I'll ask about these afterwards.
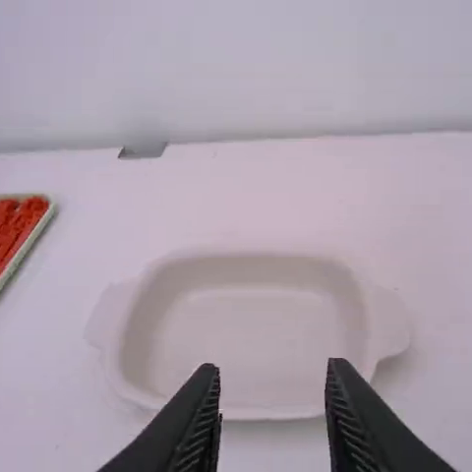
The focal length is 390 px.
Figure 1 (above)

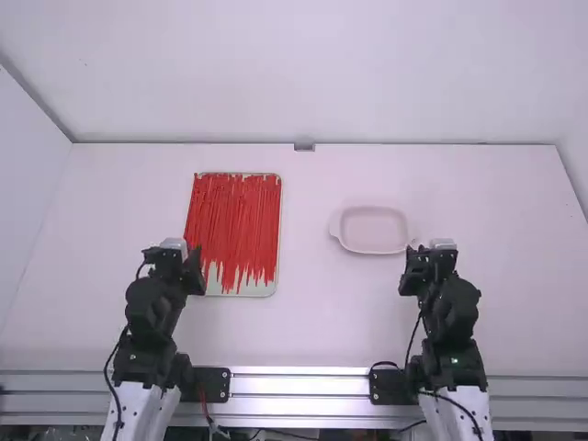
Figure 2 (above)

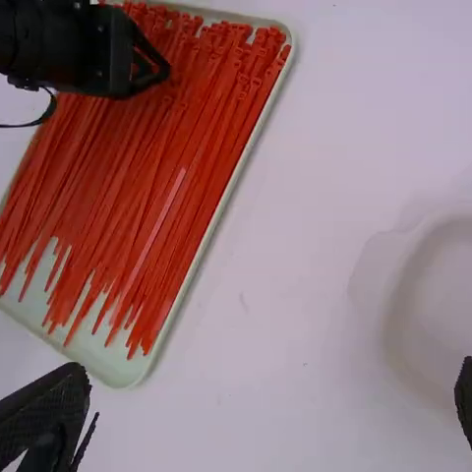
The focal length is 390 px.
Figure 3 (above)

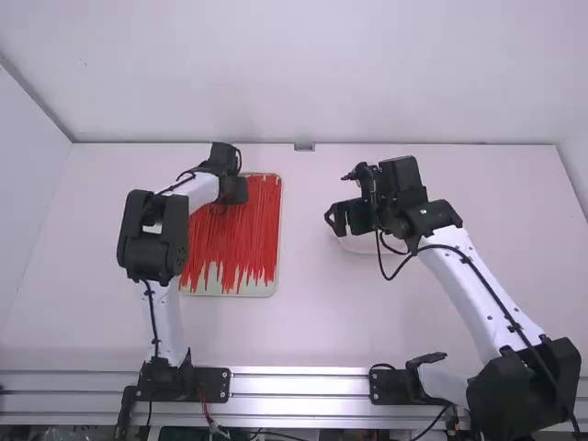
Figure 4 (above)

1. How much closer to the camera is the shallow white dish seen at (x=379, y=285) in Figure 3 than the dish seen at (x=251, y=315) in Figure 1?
7.8 cm
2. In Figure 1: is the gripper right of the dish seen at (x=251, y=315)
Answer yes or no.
yes
